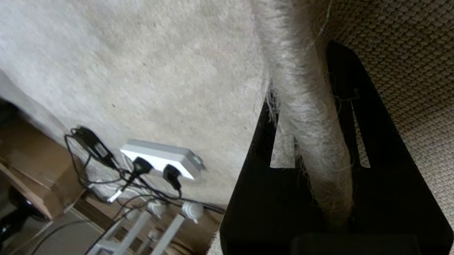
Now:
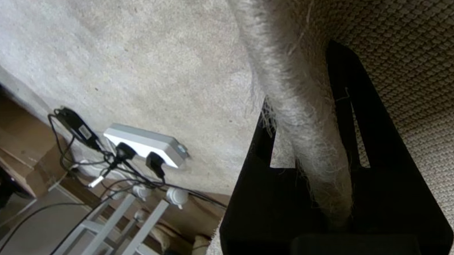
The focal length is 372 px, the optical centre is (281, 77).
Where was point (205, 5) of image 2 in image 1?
[220, 16]
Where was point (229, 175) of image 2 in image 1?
hidden
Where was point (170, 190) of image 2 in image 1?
[185, 204]
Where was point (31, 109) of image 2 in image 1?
[48, 130]
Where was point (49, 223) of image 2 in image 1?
[64, 246]
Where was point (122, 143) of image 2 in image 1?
[138, 158]
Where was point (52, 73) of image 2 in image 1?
[70, 93]
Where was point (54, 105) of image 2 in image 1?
[71, 124]
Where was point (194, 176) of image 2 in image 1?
[209, 188]
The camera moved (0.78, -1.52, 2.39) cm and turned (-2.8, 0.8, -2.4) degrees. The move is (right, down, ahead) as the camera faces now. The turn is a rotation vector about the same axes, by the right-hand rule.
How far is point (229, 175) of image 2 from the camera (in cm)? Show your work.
Match in image 1: hidden, so can't triangulate
Depth by eye ~ 63.6 cm
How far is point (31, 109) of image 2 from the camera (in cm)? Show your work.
Match in image 1: (48, 130)
Lens distortion: small
Corrected for the turn = (48, 130) rotated by (2.8, -0.8, 2.4) degrees = (40, 102)
Disparity in x = 40 - 31 = 9 px, too small to triangulate
Depth by eye ~ 95.5 cm
